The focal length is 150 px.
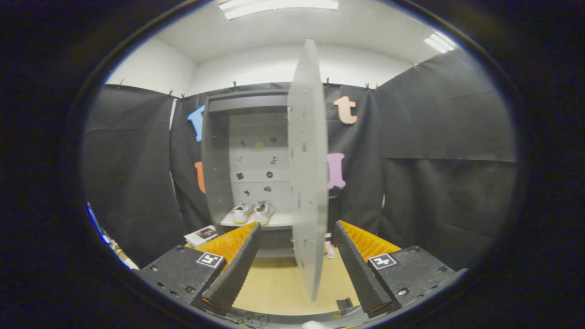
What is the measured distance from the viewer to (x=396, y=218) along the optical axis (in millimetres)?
1001

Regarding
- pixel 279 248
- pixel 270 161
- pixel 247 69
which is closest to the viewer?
pixel 279 248

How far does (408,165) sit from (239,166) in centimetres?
116.9

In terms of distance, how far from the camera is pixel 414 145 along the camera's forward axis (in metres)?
0.809

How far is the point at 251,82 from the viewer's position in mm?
1138

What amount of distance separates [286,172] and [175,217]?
1.103 m

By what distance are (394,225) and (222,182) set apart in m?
1.347

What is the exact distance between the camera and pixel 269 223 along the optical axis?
0.602 meters

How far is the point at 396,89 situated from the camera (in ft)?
2.711

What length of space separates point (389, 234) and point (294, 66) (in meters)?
2.029

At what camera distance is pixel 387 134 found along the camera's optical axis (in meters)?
1.053

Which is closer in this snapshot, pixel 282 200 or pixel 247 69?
pixel 282 200

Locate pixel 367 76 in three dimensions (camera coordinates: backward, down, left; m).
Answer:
(-1.134, -1.127, -0.736)

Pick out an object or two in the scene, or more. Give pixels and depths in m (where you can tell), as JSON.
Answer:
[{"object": "shoe cabinet", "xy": [215, 150], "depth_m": 0.604}, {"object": "cabinet door", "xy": [309, 173]}]

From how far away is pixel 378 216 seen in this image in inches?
46.56

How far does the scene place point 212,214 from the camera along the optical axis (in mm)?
523

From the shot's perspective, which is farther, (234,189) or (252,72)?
(252,72)

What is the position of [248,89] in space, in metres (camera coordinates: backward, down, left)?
(-1.114, -0.839, 0.432)
